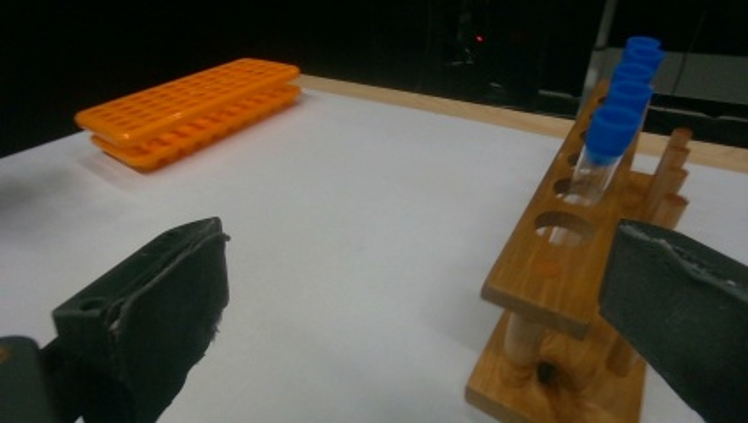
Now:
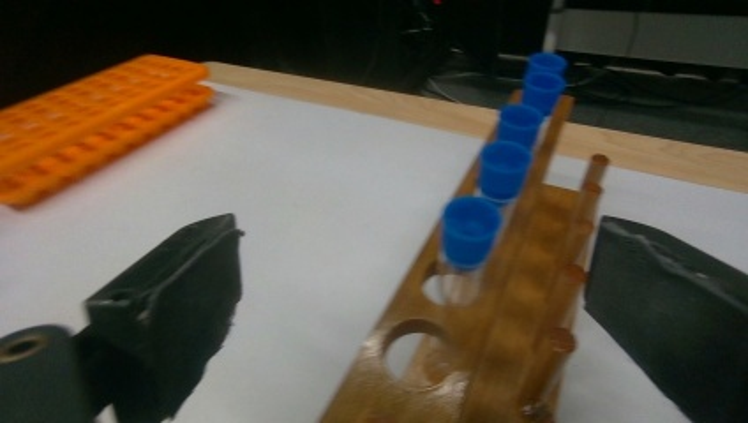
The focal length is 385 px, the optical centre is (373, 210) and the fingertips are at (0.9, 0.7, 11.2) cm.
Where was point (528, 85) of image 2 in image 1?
[628, 62]
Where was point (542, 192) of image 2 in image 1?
[628, 177]
